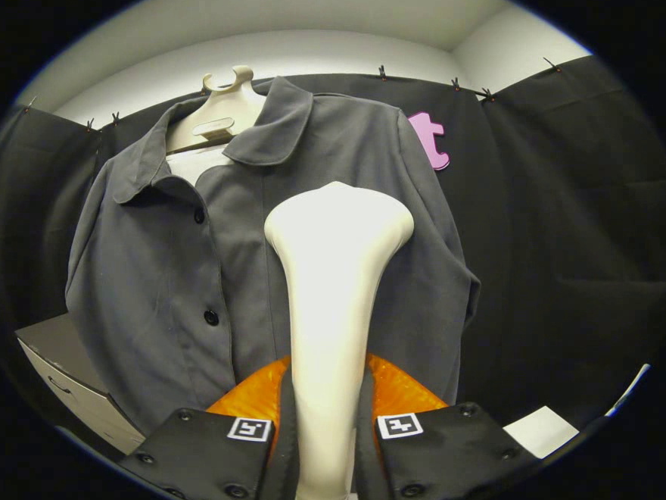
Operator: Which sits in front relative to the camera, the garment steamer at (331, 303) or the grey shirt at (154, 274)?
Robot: the garment steamer
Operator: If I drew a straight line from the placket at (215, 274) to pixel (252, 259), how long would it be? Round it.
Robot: 3 centimeters
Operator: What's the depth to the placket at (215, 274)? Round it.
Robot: 18 centimeters
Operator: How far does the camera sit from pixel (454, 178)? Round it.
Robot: 85 centimeters
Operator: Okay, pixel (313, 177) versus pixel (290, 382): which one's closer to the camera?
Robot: pixel (290, 382)
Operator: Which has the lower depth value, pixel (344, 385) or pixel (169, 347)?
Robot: pixel (344, 385)
